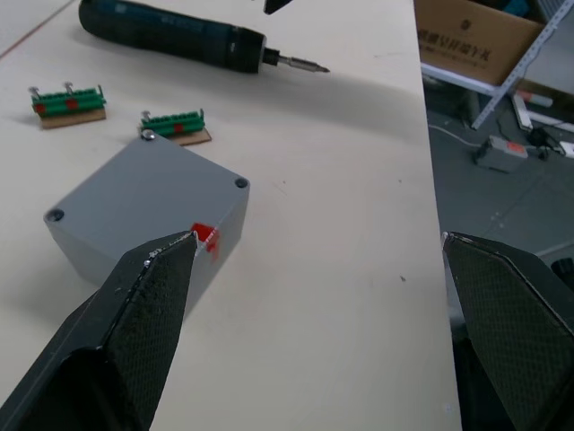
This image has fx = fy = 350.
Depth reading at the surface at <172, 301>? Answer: 82 mm.
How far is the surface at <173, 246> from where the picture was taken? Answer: 85 mm.
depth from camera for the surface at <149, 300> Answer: 69 mm.
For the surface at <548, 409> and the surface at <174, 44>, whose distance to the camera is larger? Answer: The surface at <174, 44>.
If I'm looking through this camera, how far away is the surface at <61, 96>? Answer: 262 mm.
